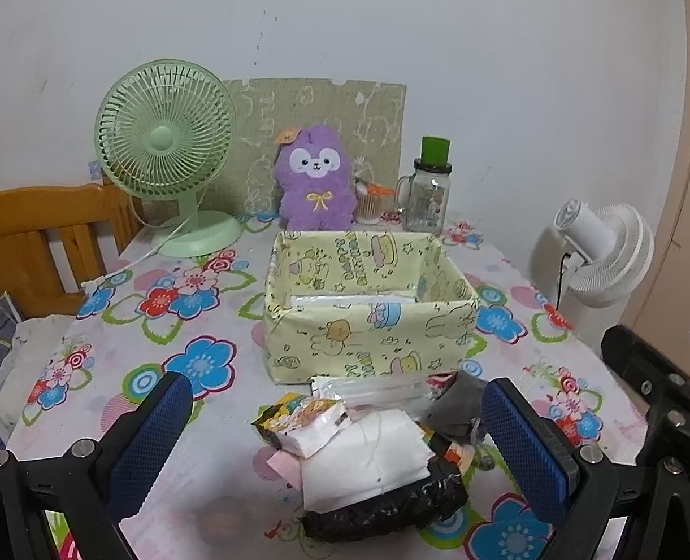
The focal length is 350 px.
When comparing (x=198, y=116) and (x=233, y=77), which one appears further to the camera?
(x=233, y=77)

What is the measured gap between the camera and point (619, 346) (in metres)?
0.112

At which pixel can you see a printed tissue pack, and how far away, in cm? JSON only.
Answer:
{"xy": [303, 416], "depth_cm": 24.5}

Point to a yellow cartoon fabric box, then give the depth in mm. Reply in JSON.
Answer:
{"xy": [364, 326], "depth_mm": 290}

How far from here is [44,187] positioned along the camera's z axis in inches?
21.63

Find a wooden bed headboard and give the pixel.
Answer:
(26, 242)

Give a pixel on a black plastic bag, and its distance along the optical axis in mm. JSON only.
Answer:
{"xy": [387, 508], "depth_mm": 195}

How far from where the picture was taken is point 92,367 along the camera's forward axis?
0.316m

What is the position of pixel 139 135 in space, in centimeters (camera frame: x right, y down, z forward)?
(-28.0, -19.9, 38.7)

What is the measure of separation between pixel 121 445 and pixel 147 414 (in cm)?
1.5

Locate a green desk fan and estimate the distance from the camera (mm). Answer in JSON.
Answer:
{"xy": [167, 152], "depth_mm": 411}

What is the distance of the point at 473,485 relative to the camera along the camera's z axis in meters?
0.243

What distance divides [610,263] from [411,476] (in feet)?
2.514

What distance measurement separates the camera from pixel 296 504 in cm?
22.7

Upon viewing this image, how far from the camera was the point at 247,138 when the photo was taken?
0.632m

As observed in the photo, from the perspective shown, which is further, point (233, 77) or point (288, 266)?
point (233, 77)

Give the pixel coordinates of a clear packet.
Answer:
(377, 392)

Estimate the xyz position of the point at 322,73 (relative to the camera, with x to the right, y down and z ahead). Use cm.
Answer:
(-4.1, -40.2, 58.9)

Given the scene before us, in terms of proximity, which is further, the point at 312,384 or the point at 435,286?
the point at 435,286

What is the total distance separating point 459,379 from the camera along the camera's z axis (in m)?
0.293

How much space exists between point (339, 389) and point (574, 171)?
2.945ft

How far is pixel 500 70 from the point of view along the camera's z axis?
0.623m

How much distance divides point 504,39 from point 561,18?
214mm
